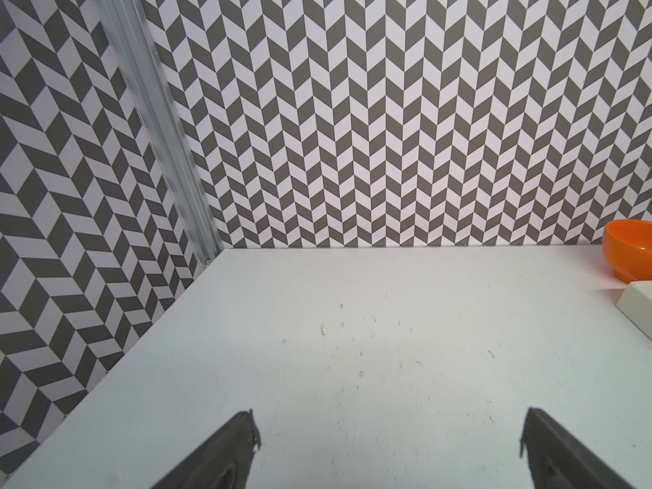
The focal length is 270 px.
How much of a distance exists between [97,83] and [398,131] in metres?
0.381

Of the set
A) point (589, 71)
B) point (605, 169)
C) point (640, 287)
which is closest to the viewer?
point (640, 287)

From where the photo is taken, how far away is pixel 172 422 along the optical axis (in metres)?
0.244

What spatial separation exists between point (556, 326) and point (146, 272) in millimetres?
532

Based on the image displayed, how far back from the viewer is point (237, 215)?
0.513m

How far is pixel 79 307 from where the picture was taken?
33.9 cm

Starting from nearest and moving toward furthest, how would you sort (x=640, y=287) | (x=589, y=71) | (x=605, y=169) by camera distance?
(x=640, y=287), (x=589, y=71), (x=605, y=169)

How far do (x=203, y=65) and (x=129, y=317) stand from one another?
1.095ft

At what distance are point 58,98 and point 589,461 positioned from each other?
0.469 metres

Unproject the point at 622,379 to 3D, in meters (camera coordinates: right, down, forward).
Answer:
(0.269, 0.116, 0.210)

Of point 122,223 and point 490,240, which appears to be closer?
point 122,223

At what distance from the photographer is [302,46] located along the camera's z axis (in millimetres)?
384

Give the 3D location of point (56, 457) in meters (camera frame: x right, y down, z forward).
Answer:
(-0.204, 0.153, 0.237)

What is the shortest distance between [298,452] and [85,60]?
1.460 feet

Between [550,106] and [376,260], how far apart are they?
13.35 inches

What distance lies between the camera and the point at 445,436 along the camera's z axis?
197 mm

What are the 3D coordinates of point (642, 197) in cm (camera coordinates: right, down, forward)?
(55.4, -7.9, 40.8)

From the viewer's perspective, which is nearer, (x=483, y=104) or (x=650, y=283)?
(x=650, y=283)

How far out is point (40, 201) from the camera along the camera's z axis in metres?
0.309

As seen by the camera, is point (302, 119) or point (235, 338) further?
point (302, 119)

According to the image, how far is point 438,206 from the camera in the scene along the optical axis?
0.456 m

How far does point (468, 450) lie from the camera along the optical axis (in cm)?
18.5

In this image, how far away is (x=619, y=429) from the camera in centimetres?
17.8
